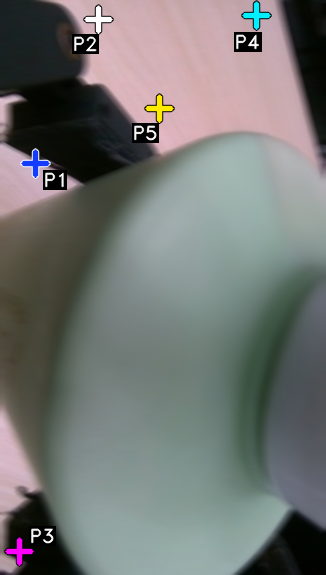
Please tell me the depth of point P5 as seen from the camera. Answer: 249 millimetres
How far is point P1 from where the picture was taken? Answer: 193 millimetres
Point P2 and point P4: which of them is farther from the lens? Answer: point P4
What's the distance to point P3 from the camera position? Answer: 68 millimetres
